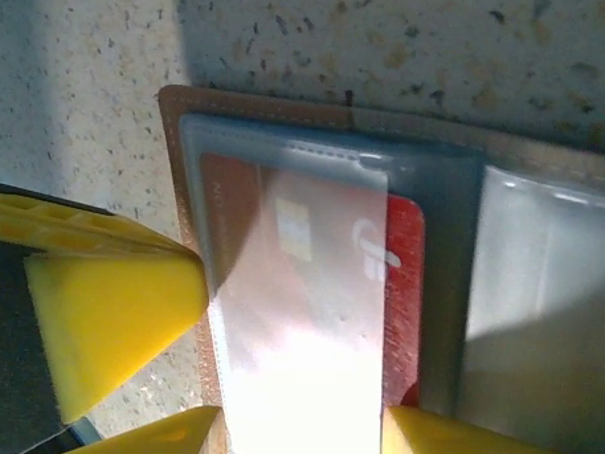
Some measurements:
Need depth of the red credit card at column 403, row 264 from the camera.
~8.0 centimeters

Need depth of the surface at column 396, row 379 from the camera.
~9.0 centimeters

Need depth of the surface at column 375, row 324 from the camera.
~8.9 centimeters

Need depth of the surface at column 12, row 387 from the camera.
~9.8 centimeters

Need depth of the surface at column 336, row 339 from the camera.
~9.8 centimeters

Need depth of the surface at column 64, row 285 from the camera.
~9.7 centimeters

What depth would a depth sensor at the camera report for the surface at column 581, row 179?
~6.8 centimeters

What depth would a depth sensor at the camera report for the surface at column 603, row 232?
~6.7 centimeters

